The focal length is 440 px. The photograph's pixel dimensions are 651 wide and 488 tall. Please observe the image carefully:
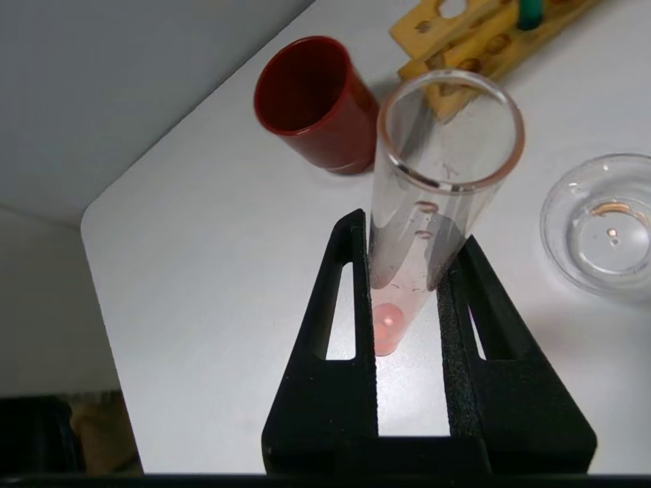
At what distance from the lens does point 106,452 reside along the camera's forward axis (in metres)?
1.508

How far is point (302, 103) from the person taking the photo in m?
0.373

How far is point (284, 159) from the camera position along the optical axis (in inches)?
16.96

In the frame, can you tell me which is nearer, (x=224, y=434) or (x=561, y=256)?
(x=561, y=256)

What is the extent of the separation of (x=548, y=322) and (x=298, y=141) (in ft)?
0.703

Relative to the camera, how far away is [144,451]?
0.418 metres

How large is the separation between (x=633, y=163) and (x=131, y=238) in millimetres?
486

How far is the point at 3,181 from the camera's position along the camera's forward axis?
1.603 ft

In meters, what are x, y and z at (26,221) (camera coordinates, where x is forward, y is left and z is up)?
(0.540, 0.349, 0.026)

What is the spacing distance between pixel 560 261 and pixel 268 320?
0.241 m

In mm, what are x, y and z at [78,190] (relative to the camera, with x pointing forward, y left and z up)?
(539, 290, 63)

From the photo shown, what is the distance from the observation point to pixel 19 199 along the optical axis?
0.513m

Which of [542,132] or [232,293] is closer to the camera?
[542,132]

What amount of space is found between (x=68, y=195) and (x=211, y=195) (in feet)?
0.651

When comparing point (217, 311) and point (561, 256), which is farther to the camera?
point (217, 311)

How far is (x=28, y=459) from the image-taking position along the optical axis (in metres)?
0.879

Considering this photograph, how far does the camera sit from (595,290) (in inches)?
10.63
